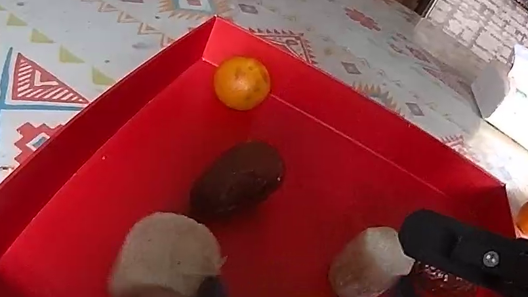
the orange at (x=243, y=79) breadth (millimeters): 33
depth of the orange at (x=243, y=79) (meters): 0.221
